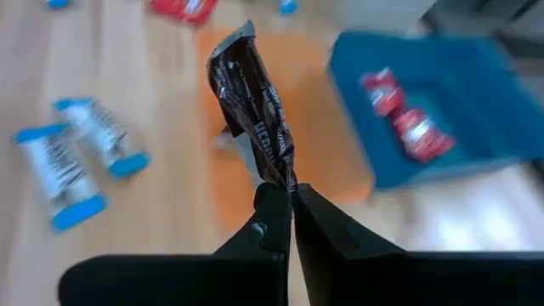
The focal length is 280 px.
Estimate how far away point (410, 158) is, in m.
0.334
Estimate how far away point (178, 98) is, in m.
0.295
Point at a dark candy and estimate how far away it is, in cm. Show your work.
Pixel: (252, 105)
Opposite edges: (225, 120), (280, 103)
Apparent span = sqrt((280 - 225)^2 + (120 - 103)^2) = 58 px
Physical span: about 2.2 cm
Distance = focal length * physical span / apparent span = 280 * 2.2 / 58 = 10.6 cm
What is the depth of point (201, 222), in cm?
23.7
